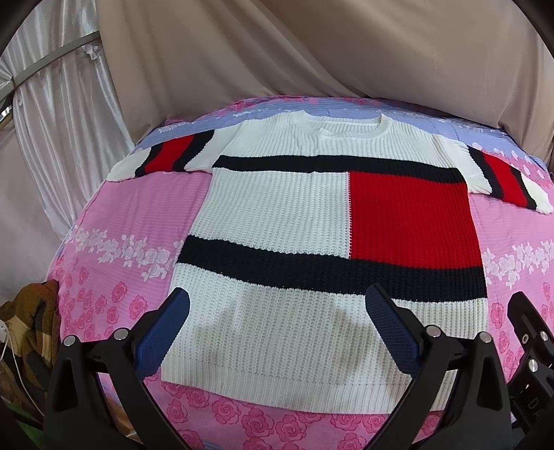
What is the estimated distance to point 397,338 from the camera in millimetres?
73

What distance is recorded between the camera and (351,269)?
0.25 m

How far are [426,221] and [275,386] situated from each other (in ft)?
0.97

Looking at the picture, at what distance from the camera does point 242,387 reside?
18.3 centimetres

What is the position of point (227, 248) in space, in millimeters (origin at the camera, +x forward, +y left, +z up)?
(290, 67, -32)

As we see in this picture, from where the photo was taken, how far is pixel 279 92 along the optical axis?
666mm

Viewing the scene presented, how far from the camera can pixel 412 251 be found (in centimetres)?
24.4

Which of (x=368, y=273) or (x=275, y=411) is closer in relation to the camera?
(x=275, y=411)

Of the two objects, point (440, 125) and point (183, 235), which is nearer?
point (183, 235)

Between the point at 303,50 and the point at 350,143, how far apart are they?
373 millimetres

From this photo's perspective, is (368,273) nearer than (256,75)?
Yes

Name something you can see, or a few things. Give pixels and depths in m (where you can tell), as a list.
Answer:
- bedsheet (118, 220): 0.385 m
- red block (413, 217): 0.274 m
- beige backdrop cloth (311, 48): 0.475 m
- brown crumpled cloth (30, 322)
- knit sweater (311, 242): 0.280 m

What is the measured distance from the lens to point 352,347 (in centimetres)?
19.4

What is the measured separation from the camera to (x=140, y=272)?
0.980 feet

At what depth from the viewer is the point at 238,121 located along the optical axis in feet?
1.90

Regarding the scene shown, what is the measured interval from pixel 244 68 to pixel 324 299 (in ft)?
2.38

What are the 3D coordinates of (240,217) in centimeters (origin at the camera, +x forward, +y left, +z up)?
(32.0, 5.5, 1.1)

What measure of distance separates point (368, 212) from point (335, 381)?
22.6 cm
